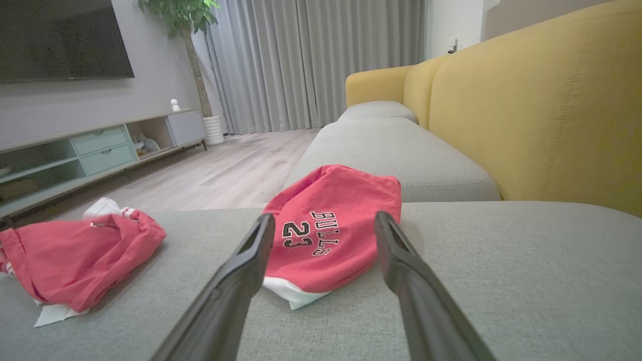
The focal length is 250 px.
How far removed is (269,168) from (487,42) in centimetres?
157.8

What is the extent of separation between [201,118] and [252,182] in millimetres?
1642

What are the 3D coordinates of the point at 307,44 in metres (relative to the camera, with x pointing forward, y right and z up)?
(3.259, -0.188, 2.074)

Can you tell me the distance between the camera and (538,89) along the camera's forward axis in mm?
476

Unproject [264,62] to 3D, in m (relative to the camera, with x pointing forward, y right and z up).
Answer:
(3.440, -0.802, 1.933)

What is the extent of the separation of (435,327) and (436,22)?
3119 millimetres

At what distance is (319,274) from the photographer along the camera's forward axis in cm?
23.4

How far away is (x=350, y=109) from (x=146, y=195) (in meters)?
1.775

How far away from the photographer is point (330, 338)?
0.664 ft

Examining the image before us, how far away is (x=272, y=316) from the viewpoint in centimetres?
22.7

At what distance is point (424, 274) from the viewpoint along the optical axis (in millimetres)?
74

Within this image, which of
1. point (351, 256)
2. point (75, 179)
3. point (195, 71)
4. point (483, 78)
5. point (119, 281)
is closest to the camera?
point (351, 256)

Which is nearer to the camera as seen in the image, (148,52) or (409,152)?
(409,152)

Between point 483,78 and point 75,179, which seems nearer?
point 483,78

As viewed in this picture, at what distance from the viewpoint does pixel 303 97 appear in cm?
354.4

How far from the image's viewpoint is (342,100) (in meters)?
3.472

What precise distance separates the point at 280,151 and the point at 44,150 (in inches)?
70.84

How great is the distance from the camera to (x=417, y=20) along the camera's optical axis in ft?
9.634

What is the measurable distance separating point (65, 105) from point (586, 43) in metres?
2.907

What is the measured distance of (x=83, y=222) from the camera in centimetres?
32.6

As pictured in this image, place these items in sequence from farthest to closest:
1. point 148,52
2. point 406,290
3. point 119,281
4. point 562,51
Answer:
point 148,52 > point 562,51 > point 119,281 > point 406,290

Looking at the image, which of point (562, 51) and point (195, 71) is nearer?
point (562, 51)

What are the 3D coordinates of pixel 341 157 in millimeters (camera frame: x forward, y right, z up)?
(750, 60, 131)
